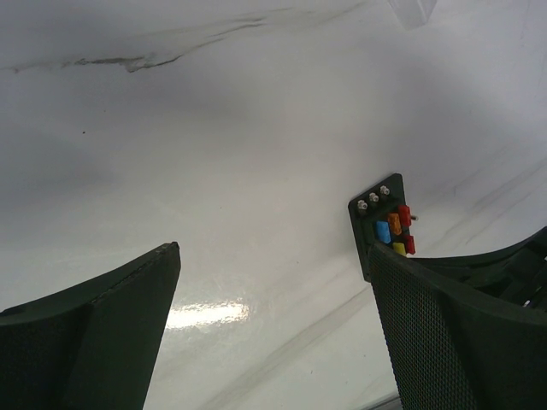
1. How big is the sideways gap from the hand to the small orange fuse @ (394, 219), and which way? A rough figure will do.
11 cm right
2. Would the gripper still be short of the small orange fuse @ (394, 219) after advancing 6.5 cm in the direction it points?
yes
